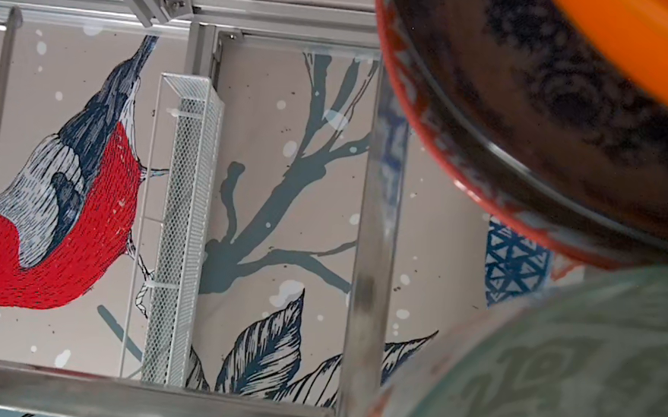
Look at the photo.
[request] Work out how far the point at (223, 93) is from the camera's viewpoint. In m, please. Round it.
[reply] The point at (223, 93) is at a depth of 0.64 m.
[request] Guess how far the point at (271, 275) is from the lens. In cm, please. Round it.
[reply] The distance between the lens and the point at (271, 275) is 61 cm.
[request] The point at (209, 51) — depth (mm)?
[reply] From the lens, the point at (209, 51) is about 613 mm away.
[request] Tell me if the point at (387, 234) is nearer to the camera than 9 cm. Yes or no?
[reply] no
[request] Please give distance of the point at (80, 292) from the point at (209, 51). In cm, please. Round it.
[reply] Straight-line distance, the point at (80, 292) to the point at (209, 51): 32 cm.
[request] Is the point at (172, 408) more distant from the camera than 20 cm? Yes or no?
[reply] no
